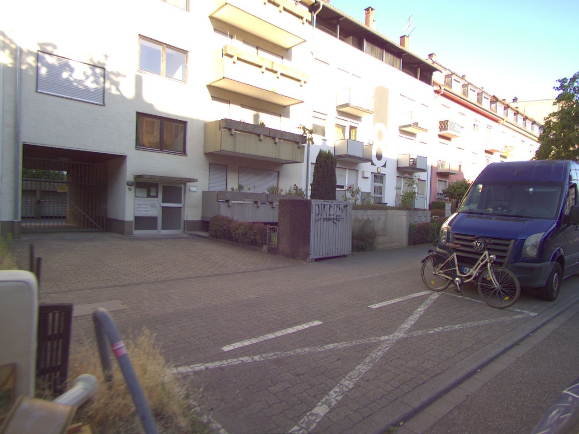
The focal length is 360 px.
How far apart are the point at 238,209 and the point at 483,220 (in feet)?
31.9

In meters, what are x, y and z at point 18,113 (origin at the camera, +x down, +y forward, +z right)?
(-3.02, 10.77, -8.22)

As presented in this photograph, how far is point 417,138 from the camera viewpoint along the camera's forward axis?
26.4 meters

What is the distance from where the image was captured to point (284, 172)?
1814cm

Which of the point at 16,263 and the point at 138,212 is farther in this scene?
the point at 138,212

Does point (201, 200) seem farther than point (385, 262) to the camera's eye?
Yes

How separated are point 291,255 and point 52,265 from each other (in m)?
5.51

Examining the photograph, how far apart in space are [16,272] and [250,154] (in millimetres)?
10761

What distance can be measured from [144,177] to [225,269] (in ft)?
24.2

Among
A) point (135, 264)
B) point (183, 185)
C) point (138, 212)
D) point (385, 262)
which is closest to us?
point (135, 264)

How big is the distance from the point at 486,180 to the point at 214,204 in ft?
32.3

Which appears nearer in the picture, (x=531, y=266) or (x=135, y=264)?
(x=531, y=266)

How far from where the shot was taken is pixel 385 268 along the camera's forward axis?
28.1ft

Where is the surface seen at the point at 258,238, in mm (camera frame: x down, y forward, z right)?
(619, 10920, -933)

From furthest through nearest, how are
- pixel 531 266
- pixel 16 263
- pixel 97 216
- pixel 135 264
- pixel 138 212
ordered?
pixel 97 216 > pixel 138 212 > pixel 135 264 > pixel 16 263 > pixel 531 266

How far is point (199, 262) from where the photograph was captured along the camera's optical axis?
332 inches

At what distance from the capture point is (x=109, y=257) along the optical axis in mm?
8493

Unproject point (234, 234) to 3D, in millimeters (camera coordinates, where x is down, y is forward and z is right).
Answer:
(569, 11903, -1819)

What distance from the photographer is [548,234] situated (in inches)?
235

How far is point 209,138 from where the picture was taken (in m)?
14.7

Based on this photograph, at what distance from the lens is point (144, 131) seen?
1829 cm

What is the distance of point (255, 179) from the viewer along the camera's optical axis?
17.0 metres

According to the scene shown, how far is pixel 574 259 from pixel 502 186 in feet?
6.53
